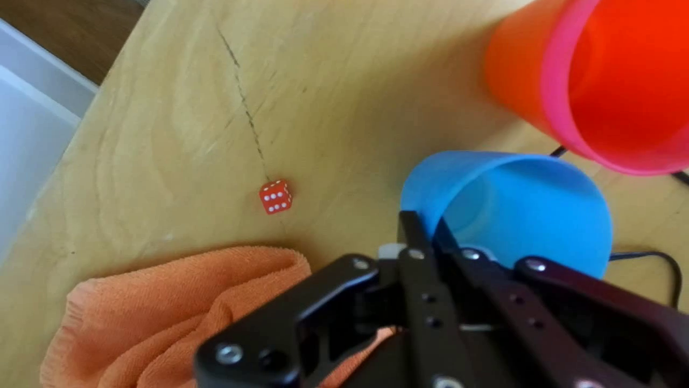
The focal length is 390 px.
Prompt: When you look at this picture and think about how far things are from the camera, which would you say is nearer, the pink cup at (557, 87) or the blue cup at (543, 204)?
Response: That would be the pink cup.

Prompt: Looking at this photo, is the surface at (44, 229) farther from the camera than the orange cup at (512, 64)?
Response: yes

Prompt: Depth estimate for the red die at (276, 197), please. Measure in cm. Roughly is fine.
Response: That's 23cm.

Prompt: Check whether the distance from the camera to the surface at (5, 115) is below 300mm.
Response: no

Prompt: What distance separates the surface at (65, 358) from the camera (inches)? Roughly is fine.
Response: Roughly 10in from the viewpoint.

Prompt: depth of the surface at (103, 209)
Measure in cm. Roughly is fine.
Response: That's 25cm.

